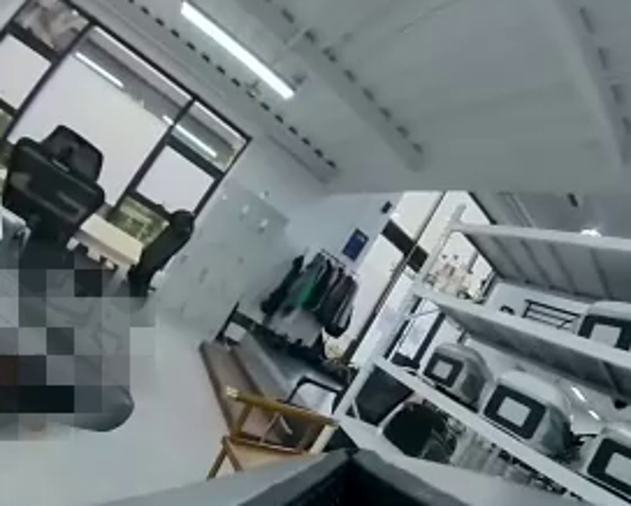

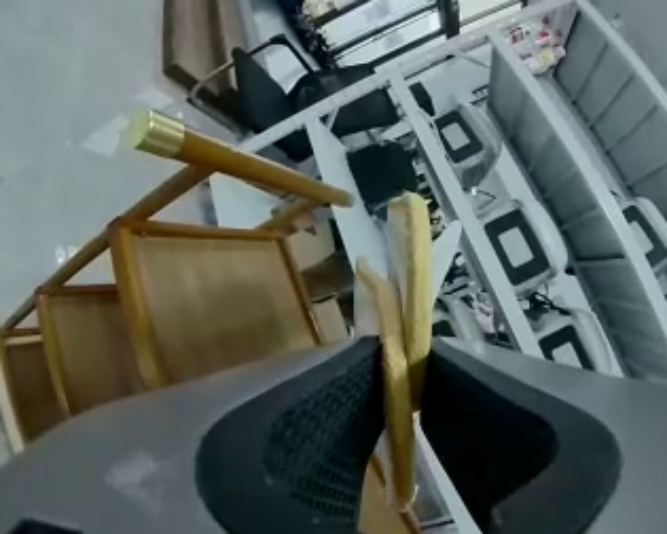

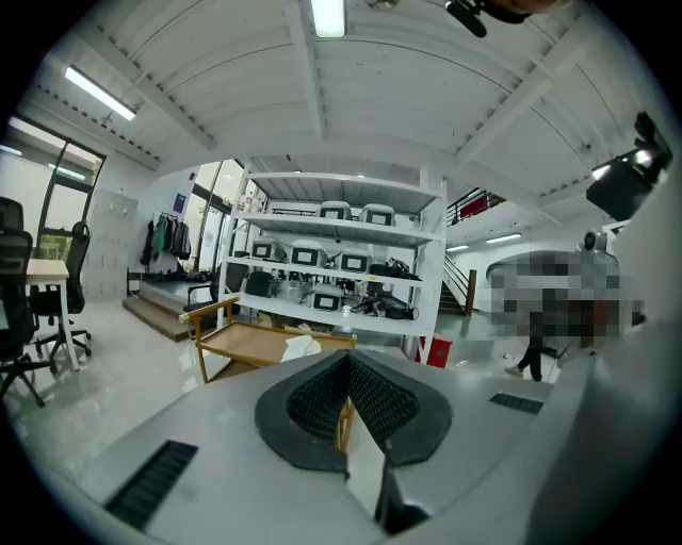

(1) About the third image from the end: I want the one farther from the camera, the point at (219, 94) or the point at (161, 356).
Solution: the point at (219, 94)
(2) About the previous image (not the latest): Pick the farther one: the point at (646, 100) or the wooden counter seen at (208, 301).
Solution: the point at (646, 100)
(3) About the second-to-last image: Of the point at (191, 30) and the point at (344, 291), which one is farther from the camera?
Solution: the point at (191, 30)
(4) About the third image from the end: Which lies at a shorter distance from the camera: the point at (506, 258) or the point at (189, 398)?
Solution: the point at (506, 258)
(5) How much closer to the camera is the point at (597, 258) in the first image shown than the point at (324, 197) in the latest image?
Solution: 2 feet
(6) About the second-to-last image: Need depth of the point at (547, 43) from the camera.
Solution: about 3 feet
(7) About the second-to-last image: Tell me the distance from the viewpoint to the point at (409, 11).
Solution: about 13 feet
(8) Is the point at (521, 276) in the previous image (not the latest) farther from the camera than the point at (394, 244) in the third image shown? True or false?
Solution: false
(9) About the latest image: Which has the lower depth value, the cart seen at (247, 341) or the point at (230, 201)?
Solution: the cart seen at (247, 341)
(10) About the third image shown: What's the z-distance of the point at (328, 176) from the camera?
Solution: about 4 feet
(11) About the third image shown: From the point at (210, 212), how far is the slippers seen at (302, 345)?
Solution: about 19 feet
